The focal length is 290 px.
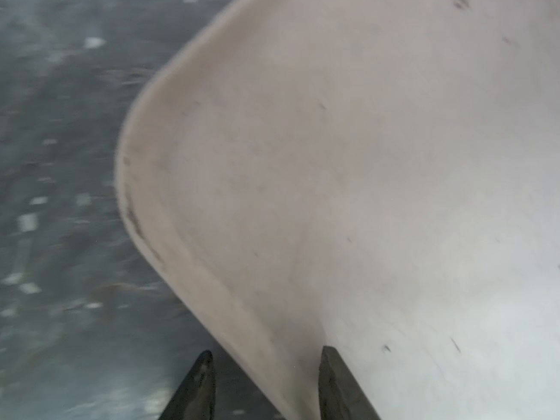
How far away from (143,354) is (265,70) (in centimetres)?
9.7

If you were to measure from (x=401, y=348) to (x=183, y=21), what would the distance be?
12.4cm

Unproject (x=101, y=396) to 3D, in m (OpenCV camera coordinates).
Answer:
(-0.059, 0.057, 0.093)

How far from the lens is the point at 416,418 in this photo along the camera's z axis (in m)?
0.095

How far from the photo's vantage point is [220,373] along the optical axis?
0.094 meters

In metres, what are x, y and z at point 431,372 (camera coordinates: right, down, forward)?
(0.048, 0.049, 0.095)

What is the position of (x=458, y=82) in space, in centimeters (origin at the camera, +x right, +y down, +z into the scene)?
(5.8, -3.9, 9.7)

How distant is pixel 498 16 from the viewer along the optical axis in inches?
3.81

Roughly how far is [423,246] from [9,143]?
0.138 meters

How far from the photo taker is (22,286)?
0.091 meters

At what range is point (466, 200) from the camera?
9.7 centimetres

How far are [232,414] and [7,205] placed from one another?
9.8 cm

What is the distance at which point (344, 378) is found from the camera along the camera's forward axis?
0.265 feet

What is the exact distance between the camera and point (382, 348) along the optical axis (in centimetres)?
9.5

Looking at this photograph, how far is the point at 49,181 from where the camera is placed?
0.299ft

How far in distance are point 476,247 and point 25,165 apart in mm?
149

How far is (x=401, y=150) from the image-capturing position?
97 millimetres

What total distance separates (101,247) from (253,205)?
0.052m
